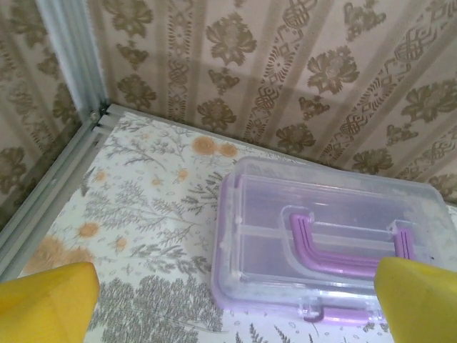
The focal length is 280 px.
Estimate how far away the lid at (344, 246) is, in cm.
29.2
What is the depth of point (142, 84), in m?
0.46
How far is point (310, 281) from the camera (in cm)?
25.4
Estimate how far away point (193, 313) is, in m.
0.32
